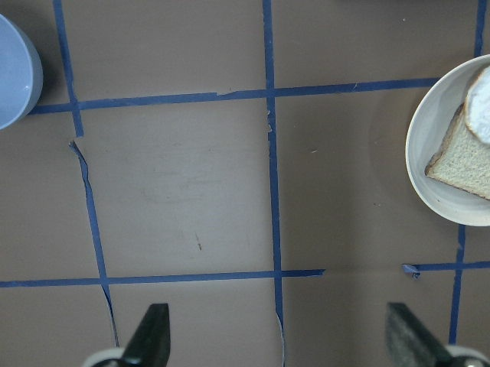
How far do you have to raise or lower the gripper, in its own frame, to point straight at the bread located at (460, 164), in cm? Up 5.2 cm
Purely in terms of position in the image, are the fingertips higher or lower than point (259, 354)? Higher
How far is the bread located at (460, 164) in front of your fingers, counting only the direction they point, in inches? 10.6 in
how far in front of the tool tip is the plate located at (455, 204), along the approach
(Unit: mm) 286 mm
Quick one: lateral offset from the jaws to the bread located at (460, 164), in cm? Right 23.8 cm
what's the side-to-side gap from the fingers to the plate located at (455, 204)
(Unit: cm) Right 24.5 cm
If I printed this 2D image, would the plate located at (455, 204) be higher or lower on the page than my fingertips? Higher
